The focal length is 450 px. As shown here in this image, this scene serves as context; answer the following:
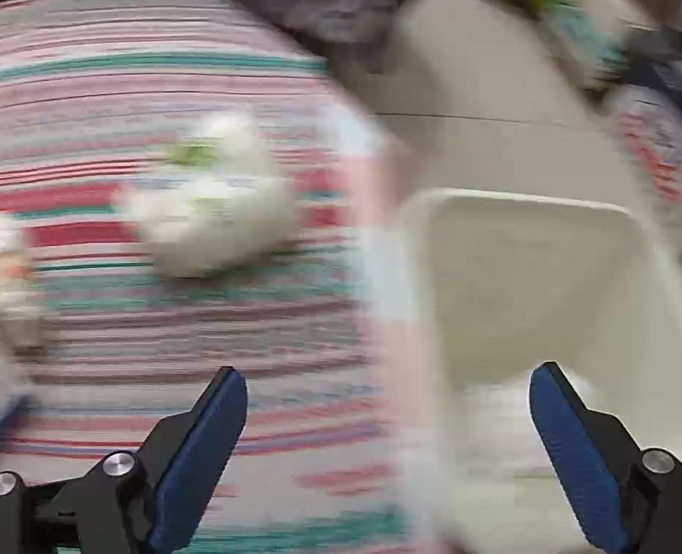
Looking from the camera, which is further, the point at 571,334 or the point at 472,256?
the point at 571,334

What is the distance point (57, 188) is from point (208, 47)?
0.166 meters

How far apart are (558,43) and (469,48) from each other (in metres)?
0.216

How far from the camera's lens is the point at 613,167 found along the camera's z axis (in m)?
0.751

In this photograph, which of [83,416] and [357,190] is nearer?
[83,416]

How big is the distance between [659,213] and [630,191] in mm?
74

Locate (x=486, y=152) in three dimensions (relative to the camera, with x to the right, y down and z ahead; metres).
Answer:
(0.239, -0.208, 0.698)

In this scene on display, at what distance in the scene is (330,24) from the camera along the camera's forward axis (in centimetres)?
42.5

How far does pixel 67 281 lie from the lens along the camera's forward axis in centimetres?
20.9

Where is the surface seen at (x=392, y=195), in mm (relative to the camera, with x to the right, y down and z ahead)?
(33, -52, 280)

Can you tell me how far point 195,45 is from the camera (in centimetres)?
31.6

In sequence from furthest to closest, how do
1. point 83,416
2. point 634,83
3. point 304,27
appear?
point 634,83 > point 304,27 > point 83,416

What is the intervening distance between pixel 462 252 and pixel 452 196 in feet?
0.176

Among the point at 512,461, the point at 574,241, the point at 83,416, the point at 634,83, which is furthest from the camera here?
the point at 634,83

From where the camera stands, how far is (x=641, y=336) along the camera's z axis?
302 mm

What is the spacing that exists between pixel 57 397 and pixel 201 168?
0.135 m

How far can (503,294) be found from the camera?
1.203ft

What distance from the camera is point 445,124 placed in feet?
2.346

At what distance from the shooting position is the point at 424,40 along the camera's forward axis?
0.848 metres

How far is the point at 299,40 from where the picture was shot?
46.9 cm

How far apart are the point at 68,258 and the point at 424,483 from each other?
0.709 ft

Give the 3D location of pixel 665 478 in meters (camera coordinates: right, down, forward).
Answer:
(0.057, 0.038, 0.059)

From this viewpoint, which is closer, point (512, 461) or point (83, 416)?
point (83, 416)
